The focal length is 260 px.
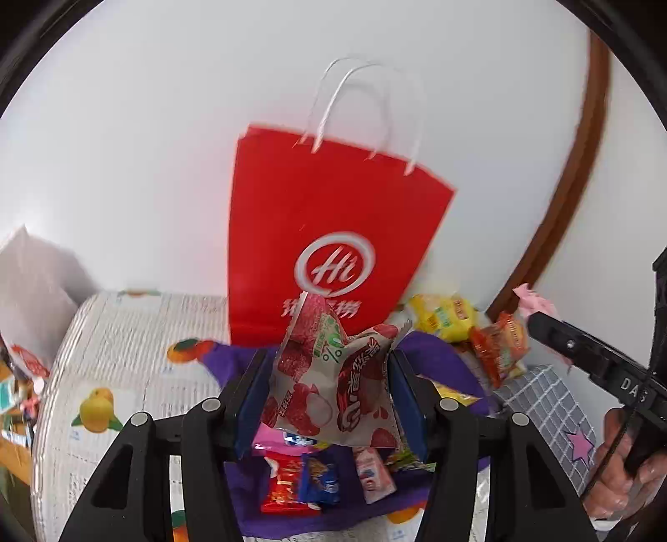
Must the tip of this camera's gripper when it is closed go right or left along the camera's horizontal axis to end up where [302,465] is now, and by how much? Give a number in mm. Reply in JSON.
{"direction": "left", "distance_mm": 25}

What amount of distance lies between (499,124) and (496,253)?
31.1 centimetres

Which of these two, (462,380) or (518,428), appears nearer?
(518,428)

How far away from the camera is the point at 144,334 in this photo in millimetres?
300

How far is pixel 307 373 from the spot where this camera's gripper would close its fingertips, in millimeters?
32

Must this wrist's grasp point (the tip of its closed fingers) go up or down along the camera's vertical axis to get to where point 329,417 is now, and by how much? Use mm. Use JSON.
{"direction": "down", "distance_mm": 18}

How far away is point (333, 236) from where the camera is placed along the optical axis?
0.808 feet

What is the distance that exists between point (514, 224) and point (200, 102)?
0.64 metres

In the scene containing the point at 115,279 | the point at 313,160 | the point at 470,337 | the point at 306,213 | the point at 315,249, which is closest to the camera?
the point at 313,160

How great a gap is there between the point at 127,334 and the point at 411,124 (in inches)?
20.02

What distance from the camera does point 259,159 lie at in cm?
18.1

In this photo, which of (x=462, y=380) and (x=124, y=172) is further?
(x=462, y=380)

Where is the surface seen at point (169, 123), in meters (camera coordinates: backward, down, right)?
(-0.217, -0.204, -0.196)

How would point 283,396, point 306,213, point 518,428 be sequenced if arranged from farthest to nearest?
point 306,213 > point 283,396 > point 518,428

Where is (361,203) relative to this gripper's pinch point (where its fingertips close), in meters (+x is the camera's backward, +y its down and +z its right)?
(-0.098, -0.115, 0.030)

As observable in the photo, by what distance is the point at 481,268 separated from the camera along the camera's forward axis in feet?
1.76

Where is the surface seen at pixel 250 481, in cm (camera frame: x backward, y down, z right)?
(-18.3, 18.0, -7.4)

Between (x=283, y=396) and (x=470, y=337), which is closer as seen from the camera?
(x=283, y=396)

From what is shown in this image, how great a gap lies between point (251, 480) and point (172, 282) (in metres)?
0.33

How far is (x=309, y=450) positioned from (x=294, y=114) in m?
0.38

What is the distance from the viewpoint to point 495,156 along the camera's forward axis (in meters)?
0.34

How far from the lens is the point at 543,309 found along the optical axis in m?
0.13

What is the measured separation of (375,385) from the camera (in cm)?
10.7

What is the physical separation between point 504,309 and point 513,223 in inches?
10.90

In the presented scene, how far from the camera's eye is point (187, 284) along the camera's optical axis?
0.38 meters

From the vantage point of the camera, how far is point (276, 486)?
7.30 inches

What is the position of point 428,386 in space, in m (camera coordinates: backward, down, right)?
(-0.085, 0.036, 0.037)
